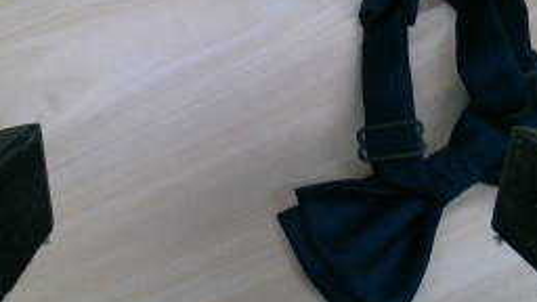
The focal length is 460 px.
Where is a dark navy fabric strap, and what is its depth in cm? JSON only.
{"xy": [359, 225], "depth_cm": 16.5}
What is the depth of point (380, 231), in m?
0.16
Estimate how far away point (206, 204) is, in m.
0.18
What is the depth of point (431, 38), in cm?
18.0
